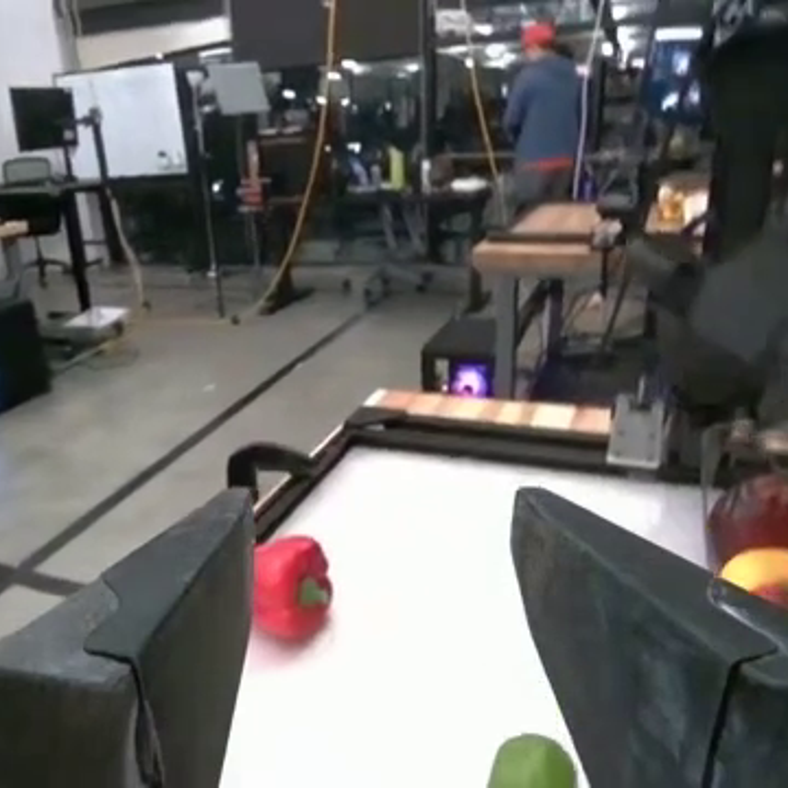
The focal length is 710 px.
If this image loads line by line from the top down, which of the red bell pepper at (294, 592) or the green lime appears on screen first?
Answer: the red bell pepper
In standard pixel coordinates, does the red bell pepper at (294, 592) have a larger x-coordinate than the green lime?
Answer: no
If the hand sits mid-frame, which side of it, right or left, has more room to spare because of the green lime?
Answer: left
